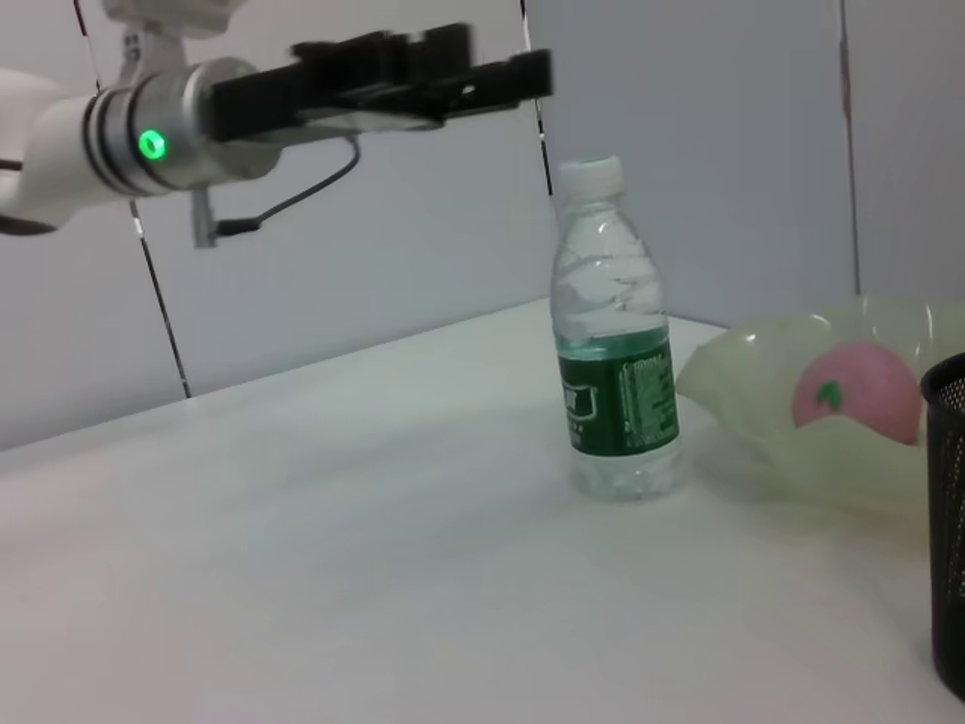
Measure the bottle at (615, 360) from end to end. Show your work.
Actual size: about 17.7 cm
Edge pixels: (587, 162), (635, 499)
Size in pixels = sqrt((635 - 587)^2 + (499 - 162)^2) = 340 px
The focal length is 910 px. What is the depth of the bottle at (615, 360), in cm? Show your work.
Depth = focal length * actual size / size in pixels = 910 * 17.7 / 340 = 47.4 cm
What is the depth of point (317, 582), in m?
0.463
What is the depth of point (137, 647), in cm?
43.3
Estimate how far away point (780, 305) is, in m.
0.703
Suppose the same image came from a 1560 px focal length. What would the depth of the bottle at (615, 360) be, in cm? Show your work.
Depth = focal length * actual size / size in pixels = 1560 * 17.7 / 340 = 81.2 cm
